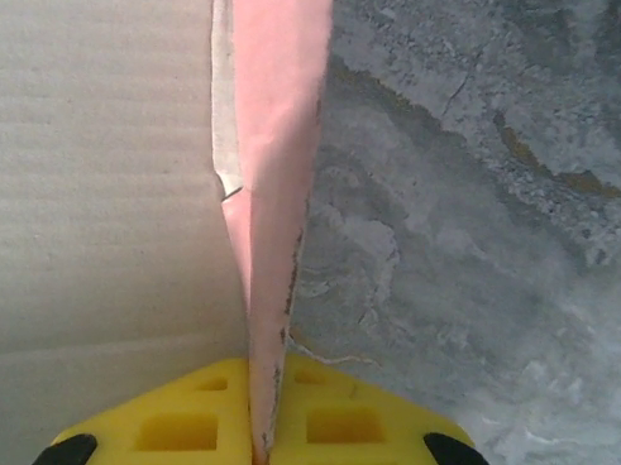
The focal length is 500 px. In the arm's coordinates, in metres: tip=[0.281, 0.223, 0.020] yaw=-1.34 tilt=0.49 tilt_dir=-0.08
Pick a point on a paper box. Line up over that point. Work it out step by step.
Paper box: at (85, 71)
Going straight down, the gripper lands at: (255, 371)
Gap right in the picture ≈ -0.031 m
Gap up in the picture ≈ 0.059 m
Picture right, in the arm's axes = (cos(yaw), sin(yaw)) = (cos(-1.34), sin(-1.34)) = (0.229, -0.973)
Picture up, in the arm's axes = (-sin(yaw), cos(yaw)) = (0.973, 0.229)
Move = gap right × picture right + gap up × picture up = -0.031 × (0.229, -0.973) + 0.059 × (0.973, 0.229) = (0.050, 0.044) m
New position = tip + move = (0.281, 0.223) + (0.050, 0.044) = (0.331, 0.267) m
Length of the move = √(0.050² + 0.044²) = 0.067 m
Lined up to begin with (within 0.02 m)? 0.067 ≥ 0.02, so no
